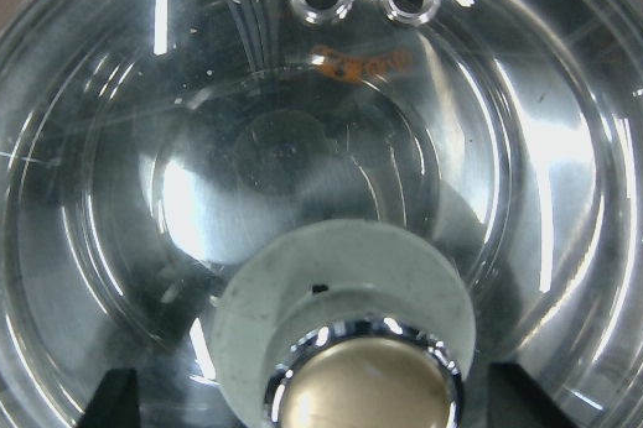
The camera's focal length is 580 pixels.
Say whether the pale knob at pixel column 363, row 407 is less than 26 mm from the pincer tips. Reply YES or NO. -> NO
